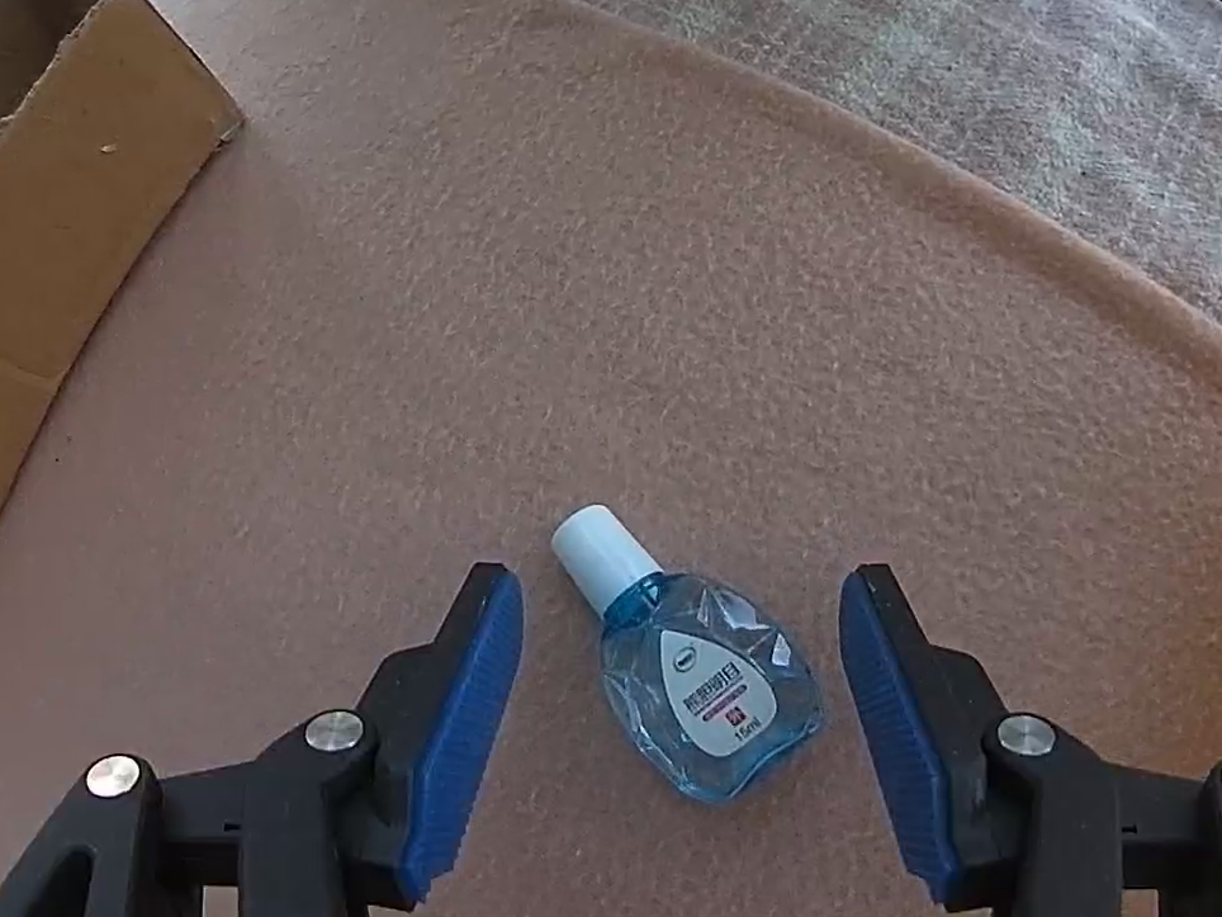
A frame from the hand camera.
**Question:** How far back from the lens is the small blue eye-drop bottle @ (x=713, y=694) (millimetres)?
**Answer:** Somewhere near 115 mm.

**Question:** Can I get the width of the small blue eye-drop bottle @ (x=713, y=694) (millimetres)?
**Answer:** Probably around 27 mm.

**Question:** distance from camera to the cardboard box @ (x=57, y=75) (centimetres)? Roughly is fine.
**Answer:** The cardboard box @ (x=57, y=75) sits about 13 cm away.

